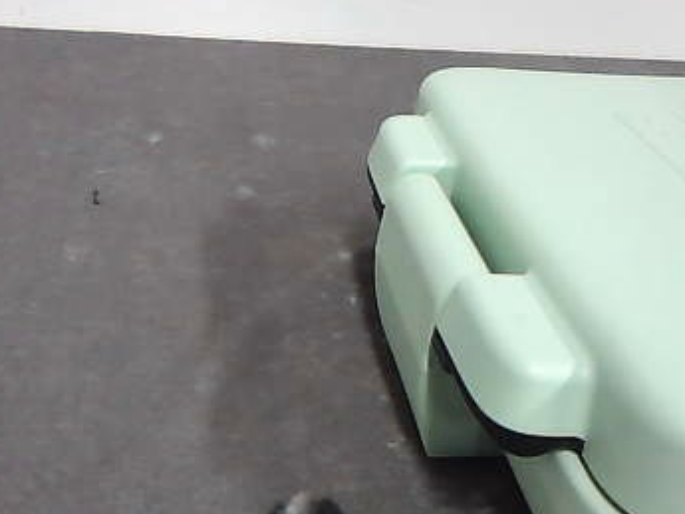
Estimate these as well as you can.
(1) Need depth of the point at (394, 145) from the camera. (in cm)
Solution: 34.7 cm
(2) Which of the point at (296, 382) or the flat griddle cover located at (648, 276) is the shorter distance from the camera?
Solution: the flat griddle cover located at (648, 276)
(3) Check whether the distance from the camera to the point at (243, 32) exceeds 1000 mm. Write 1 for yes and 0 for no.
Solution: 0
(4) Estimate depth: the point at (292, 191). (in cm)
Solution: 48.0 cm
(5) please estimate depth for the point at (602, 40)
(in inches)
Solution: 29.5 in
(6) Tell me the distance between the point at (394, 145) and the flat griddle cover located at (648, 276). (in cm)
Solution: 12.3 cm
